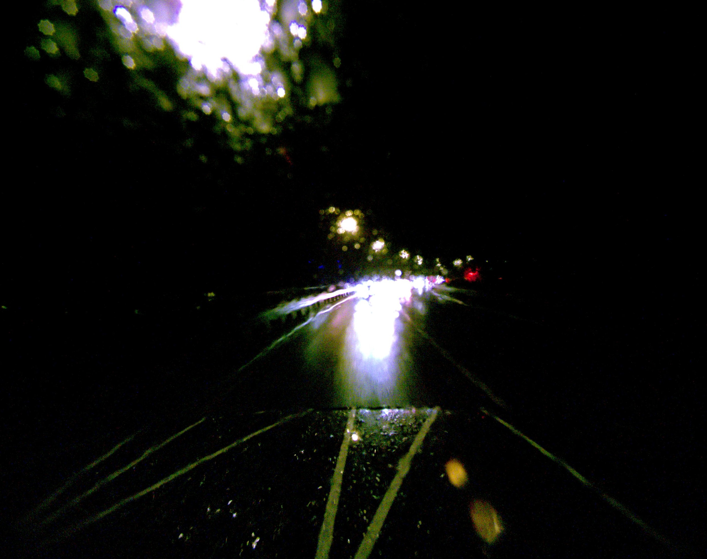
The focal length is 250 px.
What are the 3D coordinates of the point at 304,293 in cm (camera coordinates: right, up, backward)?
(-421, -89, -2081)

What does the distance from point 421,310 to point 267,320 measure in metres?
8.60

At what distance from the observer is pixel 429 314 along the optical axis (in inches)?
443

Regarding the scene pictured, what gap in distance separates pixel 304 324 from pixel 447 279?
232 feet

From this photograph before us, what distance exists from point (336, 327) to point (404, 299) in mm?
11795

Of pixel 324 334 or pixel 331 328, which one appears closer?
pixel 324 334

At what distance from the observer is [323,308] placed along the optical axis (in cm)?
1409

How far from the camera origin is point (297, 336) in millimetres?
7788

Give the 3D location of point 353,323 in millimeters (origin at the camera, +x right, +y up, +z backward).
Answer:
(-40, -1600, -9586)

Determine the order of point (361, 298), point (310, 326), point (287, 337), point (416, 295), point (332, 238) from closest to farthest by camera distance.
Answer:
point (287, 337) < point (310, 326) < point (361, 298) < point (416, 295) < point (332, 238)

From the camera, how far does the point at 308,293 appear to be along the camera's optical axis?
21.7 m

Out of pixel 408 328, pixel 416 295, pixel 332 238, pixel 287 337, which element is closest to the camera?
pixel 287 337

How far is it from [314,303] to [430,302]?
28.2 feet

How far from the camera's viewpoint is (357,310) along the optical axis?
13.9 meters

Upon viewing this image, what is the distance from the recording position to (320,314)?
11974mm

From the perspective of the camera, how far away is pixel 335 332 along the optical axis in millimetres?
8078

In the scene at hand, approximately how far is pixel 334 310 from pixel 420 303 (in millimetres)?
5931

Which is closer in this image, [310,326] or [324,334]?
[324,334]

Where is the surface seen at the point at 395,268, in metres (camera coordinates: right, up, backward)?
(13.03, 4.31, -79.13)

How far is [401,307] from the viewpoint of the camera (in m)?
14.6

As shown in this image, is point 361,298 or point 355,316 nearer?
point 355,316

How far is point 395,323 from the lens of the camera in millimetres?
9357

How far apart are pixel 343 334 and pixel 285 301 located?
989 centimetres
